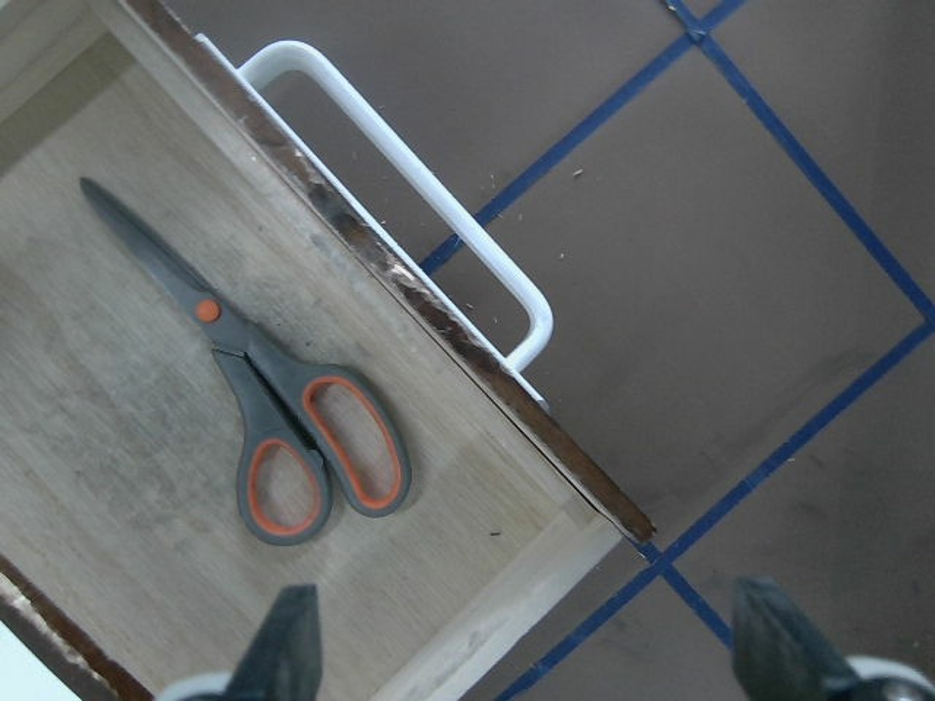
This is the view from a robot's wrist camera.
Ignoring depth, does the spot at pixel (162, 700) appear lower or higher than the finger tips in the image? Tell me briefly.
In the image, the spot at pixel (162, 700) appears lower than the finger tips.
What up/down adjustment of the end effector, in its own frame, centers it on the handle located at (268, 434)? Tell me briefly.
0.7 cm up.
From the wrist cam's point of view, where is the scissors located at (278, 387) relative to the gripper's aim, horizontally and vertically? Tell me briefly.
That's 9.8 cm left and 2.8 cm up.
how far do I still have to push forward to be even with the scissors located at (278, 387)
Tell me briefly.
14.2 cm more.
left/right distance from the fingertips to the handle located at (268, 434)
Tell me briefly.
Roughly 10.2 cm left for the handle located at (268, 434).
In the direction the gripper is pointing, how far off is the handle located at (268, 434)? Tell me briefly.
13.8 cm.
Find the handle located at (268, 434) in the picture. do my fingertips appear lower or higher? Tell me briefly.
In the picture, the fingertips appear lower than the handle located at (268, 434).
